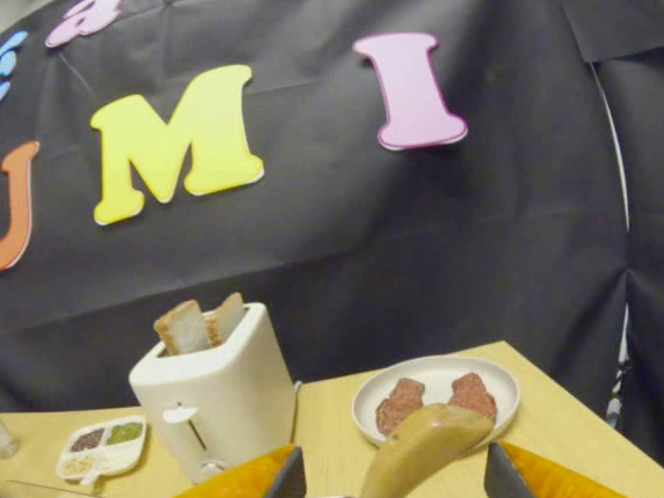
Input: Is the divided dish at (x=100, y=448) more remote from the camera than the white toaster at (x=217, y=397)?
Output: Yes
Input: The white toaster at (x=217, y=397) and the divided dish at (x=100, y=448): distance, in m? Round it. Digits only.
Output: 0.32
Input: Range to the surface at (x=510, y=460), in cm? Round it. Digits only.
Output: 10
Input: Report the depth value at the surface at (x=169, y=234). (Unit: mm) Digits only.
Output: 679
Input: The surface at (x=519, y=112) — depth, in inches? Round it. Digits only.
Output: 26
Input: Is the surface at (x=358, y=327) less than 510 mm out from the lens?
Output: No
